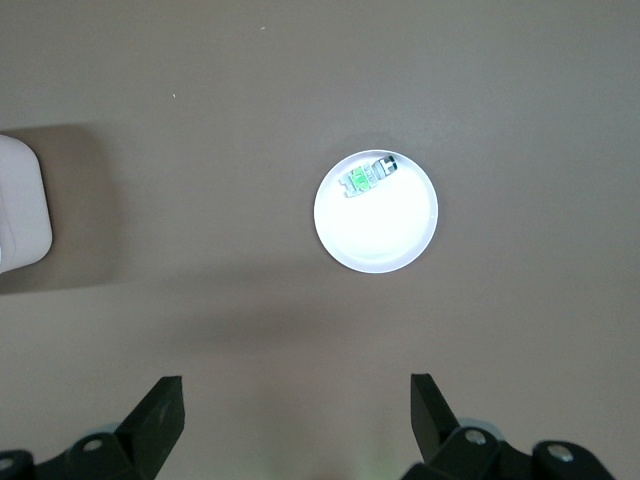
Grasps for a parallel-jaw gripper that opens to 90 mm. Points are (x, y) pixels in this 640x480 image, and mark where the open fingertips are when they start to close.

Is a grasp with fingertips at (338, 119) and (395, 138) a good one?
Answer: No

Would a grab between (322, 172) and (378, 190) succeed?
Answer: Yes

